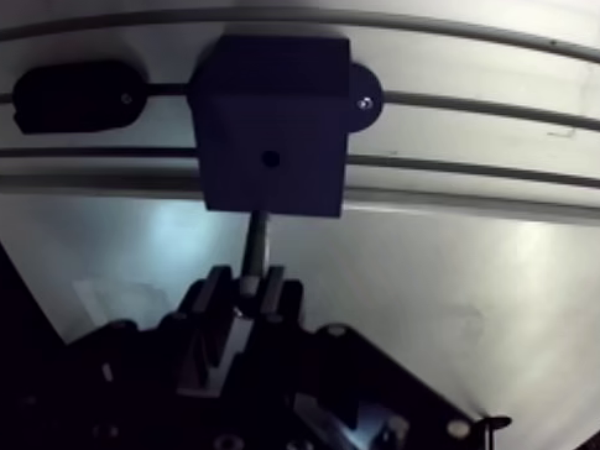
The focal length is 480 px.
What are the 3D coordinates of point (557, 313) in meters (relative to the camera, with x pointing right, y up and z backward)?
(0.245, -0.084, -0.400)

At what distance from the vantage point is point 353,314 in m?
0.422

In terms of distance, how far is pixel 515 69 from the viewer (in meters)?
0.253

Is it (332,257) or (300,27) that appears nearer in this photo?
(300,27)

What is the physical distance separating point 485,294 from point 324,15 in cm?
27.1

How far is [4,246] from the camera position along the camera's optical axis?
39.1 cm

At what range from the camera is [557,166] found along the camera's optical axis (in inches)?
11.74

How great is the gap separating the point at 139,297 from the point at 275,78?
0.288m

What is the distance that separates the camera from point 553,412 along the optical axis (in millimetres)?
563

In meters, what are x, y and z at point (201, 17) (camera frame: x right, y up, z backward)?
(-0.059, 0.120, -0.254)

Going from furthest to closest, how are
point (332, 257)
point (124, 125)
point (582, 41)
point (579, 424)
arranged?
1. point (579, 424)
2. point (332, 257)
3. point (124, 125)
4. point (582, 41)

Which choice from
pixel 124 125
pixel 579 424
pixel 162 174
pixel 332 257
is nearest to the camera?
pixel 124 125

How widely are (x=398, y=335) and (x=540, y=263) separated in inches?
6.04

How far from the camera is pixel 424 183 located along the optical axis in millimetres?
323

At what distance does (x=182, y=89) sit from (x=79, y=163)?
11.0 cm

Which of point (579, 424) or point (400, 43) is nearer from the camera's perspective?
point (400, 43)

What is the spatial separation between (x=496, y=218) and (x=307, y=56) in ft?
0.594

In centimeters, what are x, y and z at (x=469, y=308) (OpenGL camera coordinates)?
(15.2, -7.5, -40.3)

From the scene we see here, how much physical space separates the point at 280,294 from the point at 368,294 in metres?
0.256

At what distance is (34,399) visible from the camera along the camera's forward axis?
0.096 metres

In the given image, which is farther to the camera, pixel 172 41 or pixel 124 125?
pixel 124 125

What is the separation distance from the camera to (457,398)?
53.2 centimetres

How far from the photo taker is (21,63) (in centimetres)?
27.2
